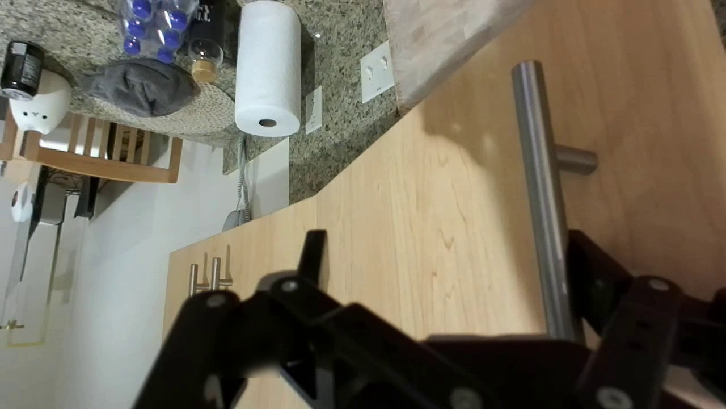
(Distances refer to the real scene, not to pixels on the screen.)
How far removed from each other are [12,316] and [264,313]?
14.556 feet

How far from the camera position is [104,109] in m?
1.229

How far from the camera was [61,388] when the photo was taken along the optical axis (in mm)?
3535

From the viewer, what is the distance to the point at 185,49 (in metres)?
0.929

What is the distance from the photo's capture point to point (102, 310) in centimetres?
275.7

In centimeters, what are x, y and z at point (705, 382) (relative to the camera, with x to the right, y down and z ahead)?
(9.2, 4.8, 11.3)

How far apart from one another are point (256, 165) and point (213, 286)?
2.555 ft

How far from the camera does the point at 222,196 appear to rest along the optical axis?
5.013ft

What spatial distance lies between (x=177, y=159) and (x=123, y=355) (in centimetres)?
126.2

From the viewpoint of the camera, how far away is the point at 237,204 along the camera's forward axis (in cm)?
137.4

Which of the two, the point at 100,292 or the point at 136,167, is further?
the point at 100,292

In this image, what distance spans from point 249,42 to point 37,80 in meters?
0.484

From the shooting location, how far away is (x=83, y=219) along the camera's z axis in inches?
146.96

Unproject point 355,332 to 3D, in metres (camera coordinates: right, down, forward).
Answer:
(-0.002, 0.027, 0.089)

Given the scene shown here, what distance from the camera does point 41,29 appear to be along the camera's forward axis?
897mm

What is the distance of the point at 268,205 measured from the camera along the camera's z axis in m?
1.255

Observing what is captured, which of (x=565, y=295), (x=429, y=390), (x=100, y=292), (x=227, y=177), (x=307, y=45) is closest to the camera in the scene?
(x=429, y=390)

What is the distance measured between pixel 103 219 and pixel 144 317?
4.973 feet

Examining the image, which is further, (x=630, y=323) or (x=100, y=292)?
(x=100, y=292)

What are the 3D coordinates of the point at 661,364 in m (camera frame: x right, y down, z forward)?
(0.056, 0.030, 0.080)

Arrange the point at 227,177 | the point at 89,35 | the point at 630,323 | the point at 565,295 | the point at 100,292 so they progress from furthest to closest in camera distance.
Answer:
the point at 100,292 → the point at 227,177 → the point at 89,35 → the point at 565,295 → the point at 630,323

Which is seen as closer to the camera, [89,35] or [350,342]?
[350,342]

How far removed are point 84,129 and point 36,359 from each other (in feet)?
9.863
